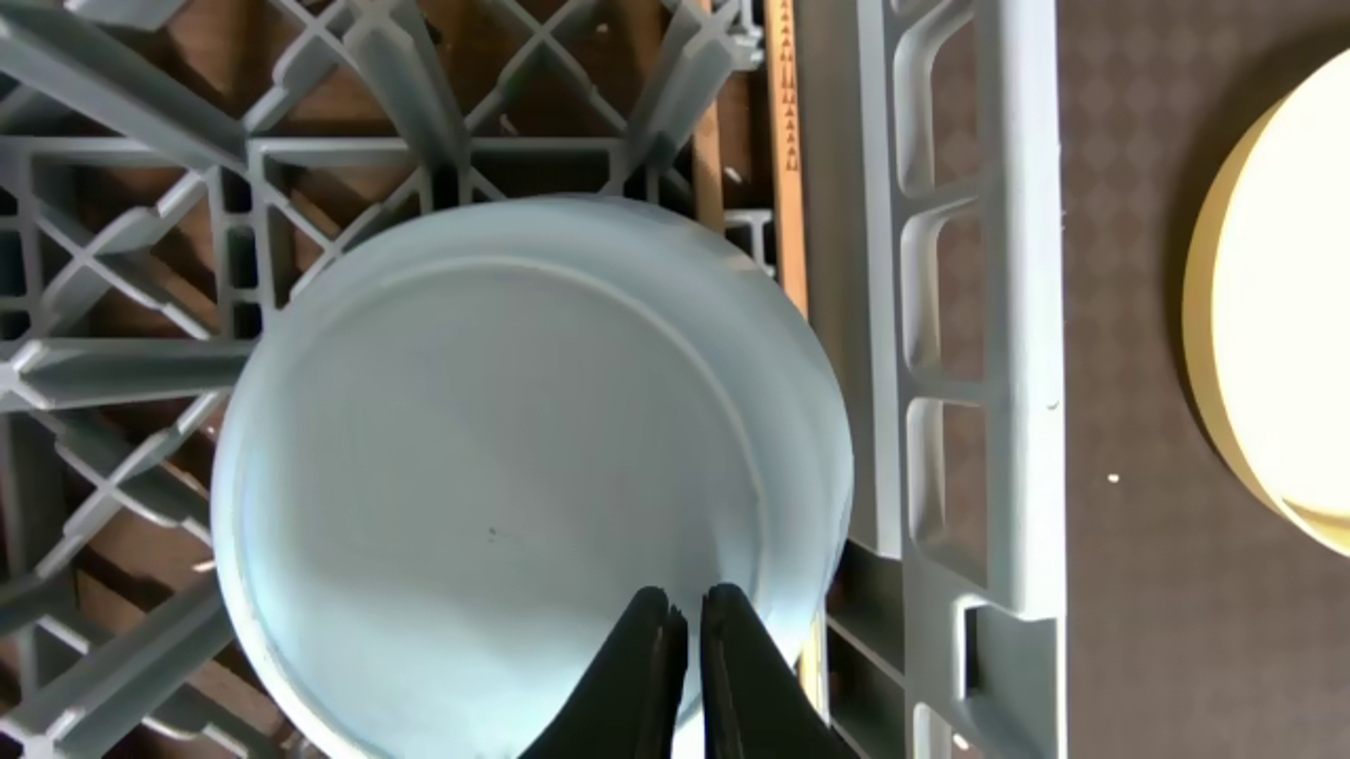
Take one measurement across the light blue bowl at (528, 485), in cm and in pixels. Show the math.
True size ~ 10.3 cm
Opposite edges: (220, 570), (828, 365)
Apparent size = sqrt((828 - 220)**2 + (570 - 365)**2) = 642 px
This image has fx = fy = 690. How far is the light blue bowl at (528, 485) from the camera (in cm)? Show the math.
Distance from the camera = focal length * true size / apparent size = 690 * 10.3 / 642 = 11.1 cm
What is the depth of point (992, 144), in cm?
12.4
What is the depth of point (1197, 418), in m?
0.244
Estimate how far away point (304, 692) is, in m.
0.107
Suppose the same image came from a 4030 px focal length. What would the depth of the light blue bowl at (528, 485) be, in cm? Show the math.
Distance from the camera = focal length * true size / apparent size = 4030 * 10.3 / 642 = 64.7 cm
